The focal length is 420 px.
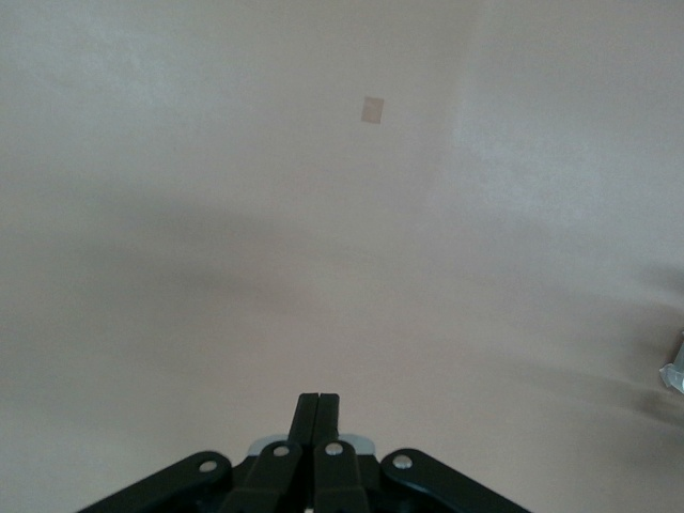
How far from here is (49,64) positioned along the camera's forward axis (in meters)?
0.50

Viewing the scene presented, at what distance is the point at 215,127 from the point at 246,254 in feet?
0.53

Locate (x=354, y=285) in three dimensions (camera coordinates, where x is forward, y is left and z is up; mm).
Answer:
(541, -12, -32)

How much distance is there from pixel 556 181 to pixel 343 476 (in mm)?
508

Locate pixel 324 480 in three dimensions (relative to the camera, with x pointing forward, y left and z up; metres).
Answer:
(0.101, 0.005, -0.054)

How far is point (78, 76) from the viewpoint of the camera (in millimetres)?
502

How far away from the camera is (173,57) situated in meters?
0.49

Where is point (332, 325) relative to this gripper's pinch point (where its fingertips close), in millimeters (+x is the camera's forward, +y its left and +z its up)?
(388, 6, -23)

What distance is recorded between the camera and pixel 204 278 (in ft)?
1.79

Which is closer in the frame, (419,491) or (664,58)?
(419,491)

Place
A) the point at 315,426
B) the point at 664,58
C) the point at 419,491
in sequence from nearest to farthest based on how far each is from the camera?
the point at 419,491 < the point at 315,426 < the point at 664,58

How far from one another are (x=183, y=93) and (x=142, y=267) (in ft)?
0.75

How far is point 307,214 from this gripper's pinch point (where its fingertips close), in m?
0.38

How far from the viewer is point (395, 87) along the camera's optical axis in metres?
0.49

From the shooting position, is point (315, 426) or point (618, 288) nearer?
point (315, 426)

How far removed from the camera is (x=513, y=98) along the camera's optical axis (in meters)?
0.49

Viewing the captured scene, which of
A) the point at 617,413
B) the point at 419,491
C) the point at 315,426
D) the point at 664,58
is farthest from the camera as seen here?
the point at 617,413

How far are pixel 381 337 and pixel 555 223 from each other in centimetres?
26.5

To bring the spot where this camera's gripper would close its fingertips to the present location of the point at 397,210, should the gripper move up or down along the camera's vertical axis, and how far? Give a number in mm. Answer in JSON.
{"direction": "up", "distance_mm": 127}

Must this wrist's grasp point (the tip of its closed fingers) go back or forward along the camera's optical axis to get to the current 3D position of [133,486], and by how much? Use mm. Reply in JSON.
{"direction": "back", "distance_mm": 63}

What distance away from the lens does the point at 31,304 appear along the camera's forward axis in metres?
0.56

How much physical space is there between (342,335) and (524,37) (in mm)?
425

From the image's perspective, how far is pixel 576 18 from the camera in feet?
1.56

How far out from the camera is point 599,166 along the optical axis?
506 mm

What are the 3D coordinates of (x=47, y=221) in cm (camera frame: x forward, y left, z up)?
(53.5, 38.8, 5.1)

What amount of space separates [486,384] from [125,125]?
0.58m

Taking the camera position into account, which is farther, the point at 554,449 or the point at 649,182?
the point at 554,449
